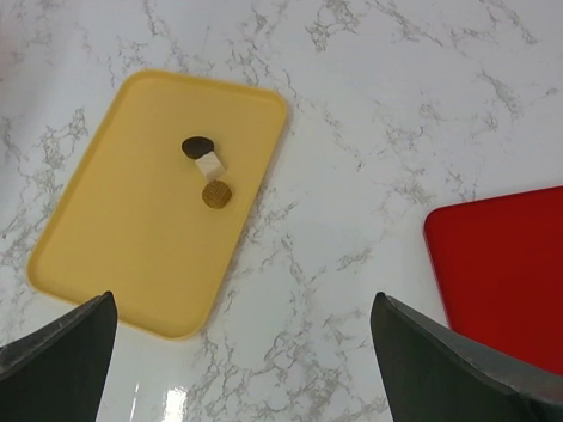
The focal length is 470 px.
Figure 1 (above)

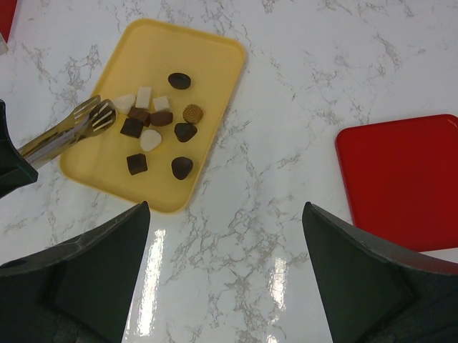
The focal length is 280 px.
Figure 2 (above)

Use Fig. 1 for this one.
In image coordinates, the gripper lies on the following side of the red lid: left.
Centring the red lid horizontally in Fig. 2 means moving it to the left.
